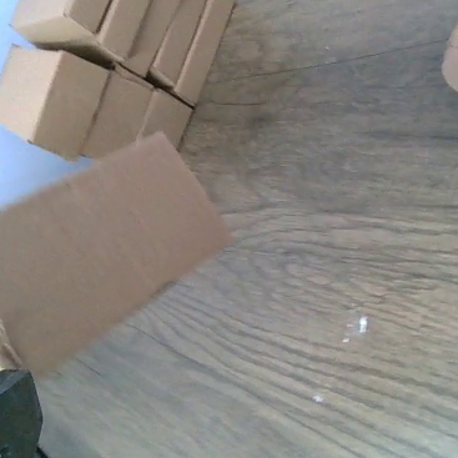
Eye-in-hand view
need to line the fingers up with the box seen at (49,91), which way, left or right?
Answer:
Left.
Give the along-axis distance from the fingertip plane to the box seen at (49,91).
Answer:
38.7 cm.
